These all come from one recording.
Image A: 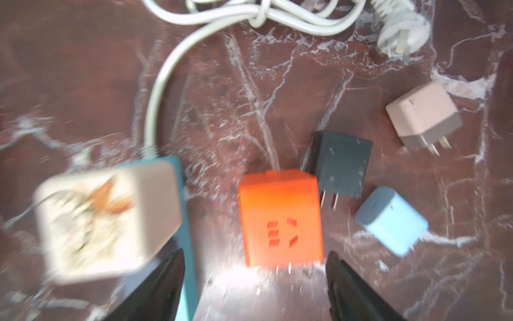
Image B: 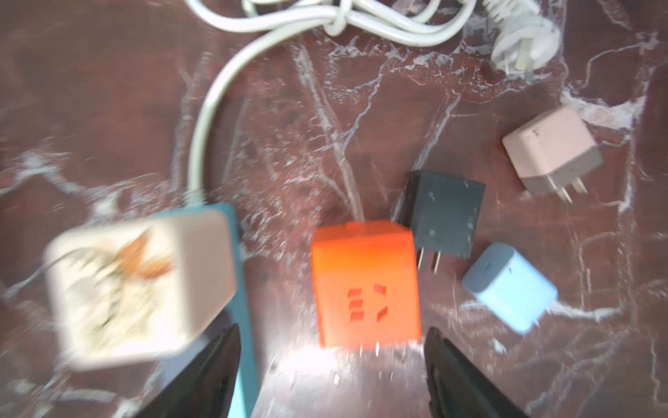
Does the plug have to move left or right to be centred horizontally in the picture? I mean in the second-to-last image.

left

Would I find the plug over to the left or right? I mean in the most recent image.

right

